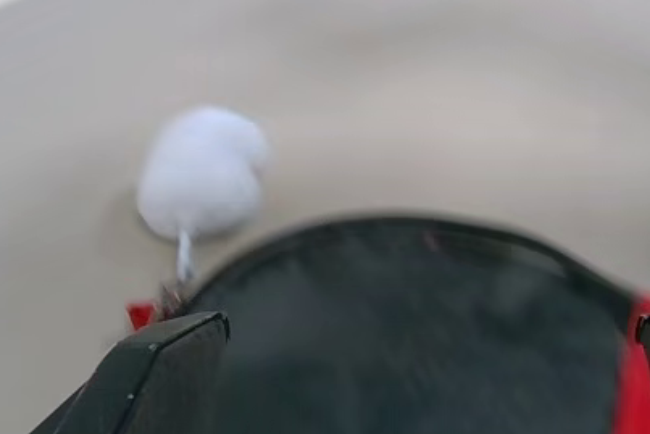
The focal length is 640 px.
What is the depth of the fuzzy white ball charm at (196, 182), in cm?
30.1
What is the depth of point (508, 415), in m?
0.215
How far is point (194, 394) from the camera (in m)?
0.087
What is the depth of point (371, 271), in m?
0.261
